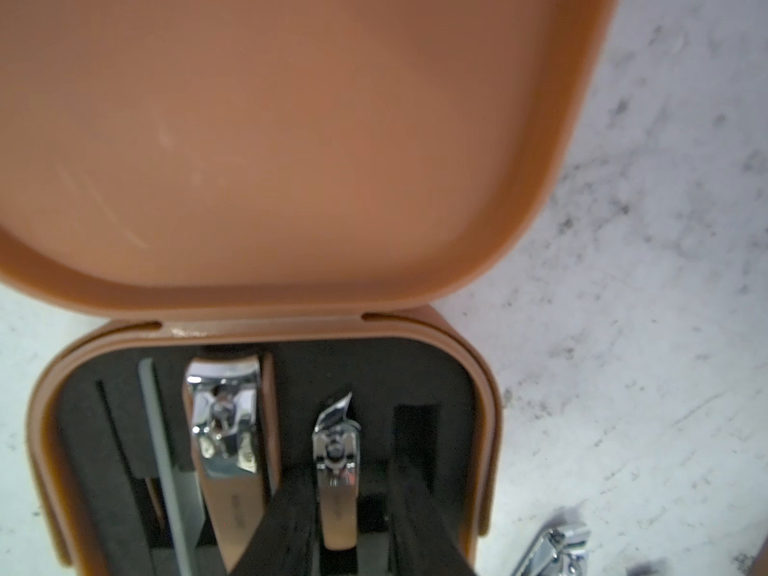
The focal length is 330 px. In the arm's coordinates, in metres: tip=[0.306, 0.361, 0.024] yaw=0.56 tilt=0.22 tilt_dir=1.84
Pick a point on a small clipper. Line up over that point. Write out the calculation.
Small clipper: at (335, 477)
Going straight down, the gripper lands at: (351, 470)
Gap right in the image ≈ -0.004 m
Gap up in the image ≈ 0.008 m (measured parallel to the ground, though from here the point appears below the landing spot)
Image right, in the arm's axes = (cos(yaw), sin(yaw)) = (cos(0.56), sin(0.56)) = (0.847, 0.531)
Image up, in the arm's axes = (-sin(yaw), cos(yaw)) = (-0.531, 0.847)
Move = gap right × image right + gap up × image up = -0.004 × (0.847, 0.531) + 0.008 × (-0.531, 0.847) = (-0.008, 0.005) m
Goal = tip + move = (0.306, 0.361) + (-0.008, 0.005) = (0.298, 0.366) m
Length of the move = √((-0.008)² + 0.005²) = 0.009 m
Lined up before the move (within 0.02 m)? 0.009 < 0.02, so yes
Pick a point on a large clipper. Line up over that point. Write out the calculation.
Large clipper: at (233, 452)
Going straight down, the gripper lands at: (351, 470)
Gap right in the image ≈ -0.027 m
Gap up in the image ≈ 0.021 m
Image right, in the arm's axes = (cos(yaw), sin(yaw)) = (cos(0.56), sin(0.56)) = (0.847, 0.531)
Image up, in the arm's axes = (-sin(yaw), cos(yaw)) = (-0.531, 0.847)
Move = gap right × image right + gap up × image up = -0.027 × (0.847, 0.531) + 0.021 × (-0.531, 0.847) = (-0.034, 0.003) m
Goal = tip + move = (0.306, 0.361) + (-0.034, 0.003) = (0.272, 0.364) m
Length of the move = √((-0.034)² + 0.003²) = 0.034 m
Lined up before the move (within 0.02 m)? 0.034 ≥ 0.02, so no
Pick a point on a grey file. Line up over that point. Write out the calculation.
Grey file: at (162, 442)
Going straight down, the gripper lands at: (351, 470)
Gap right in the image ≈ -0.046 m
Gap up in the image ≈ 0.019 m
Image right, in the arm's axes = (cos(yaw), sin(yaw)) = (cos(0.56), sin(0.56)) = (0.847, 0.531)
Image up, in the arm's axes = (-sin(yaw), cos(yaw)) = (-0.531, 0.847)
Move = gap right × image right + gap up × image up = -0.046 × (0.847, 0.531) + 0.019 × (-0.531, 0.847) = (-0.049, -0.008) m
Goal = tip + move = (0.306, 0.361) + (-0.049, -0.008) = (0.257, 0.353) m
Length of the move = √((-0.049)² + (-0.008)²) = 0.050 m
Lined up before the move (within 0.02 m)? 0.050 ≥ 0.02, so no
